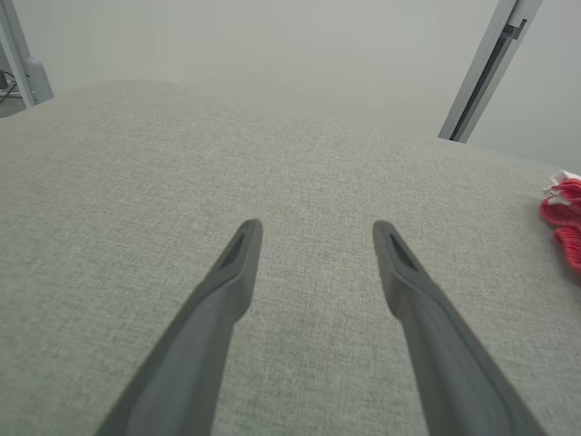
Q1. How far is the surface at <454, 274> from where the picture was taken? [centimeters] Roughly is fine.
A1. 18

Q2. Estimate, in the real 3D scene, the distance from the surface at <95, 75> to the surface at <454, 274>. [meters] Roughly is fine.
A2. 0.88

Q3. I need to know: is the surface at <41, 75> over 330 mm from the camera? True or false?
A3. true

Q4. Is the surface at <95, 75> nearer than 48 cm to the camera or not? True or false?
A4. false

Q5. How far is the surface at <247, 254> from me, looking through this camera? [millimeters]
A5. 89

